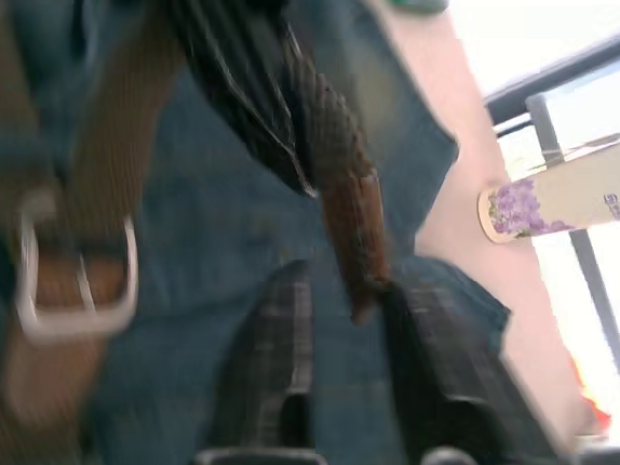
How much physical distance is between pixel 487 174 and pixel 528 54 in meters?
0.325

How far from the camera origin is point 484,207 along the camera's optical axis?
46.7cm

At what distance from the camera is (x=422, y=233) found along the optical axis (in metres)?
0.390

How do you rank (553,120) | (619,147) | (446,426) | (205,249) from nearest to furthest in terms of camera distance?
(446,426), (205,249), (619,147), (553,120)

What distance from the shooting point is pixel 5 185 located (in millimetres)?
168

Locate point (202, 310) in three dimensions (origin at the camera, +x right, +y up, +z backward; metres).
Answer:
(-0.057, -0.041, -0.225)

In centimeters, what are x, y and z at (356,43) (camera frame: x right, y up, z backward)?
(4.4, 17.5, -38.9)

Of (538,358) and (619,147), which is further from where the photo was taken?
(538,358)

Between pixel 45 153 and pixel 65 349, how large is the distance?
0.083 meters

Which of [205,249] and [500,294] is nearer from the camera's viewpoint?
[205,249]

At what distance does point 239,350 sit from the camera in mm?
71

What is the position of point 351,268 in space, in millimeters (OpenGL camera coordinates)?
(11, -9, -108)

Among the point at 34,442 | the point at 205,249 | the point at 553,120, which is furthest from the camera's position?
the point at 553,120

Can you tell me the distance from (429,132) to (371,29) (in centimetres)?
11.8

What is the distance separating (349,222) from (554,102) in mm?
732

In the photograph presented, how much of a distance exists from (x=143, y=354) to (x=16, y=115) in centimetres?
11.8

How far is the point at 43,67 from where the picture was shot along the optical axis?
0.191 m

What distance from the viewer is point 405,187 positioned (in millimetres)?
369

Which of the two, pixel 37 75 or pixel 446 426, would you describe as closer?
pixel 446 426

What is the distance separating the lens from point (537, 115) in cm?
70.1

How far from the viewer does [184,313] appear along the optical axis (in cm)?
21.8

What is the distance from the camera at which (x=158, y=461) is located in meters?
0.195

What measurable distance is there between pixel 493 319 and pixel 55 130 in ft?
1.311
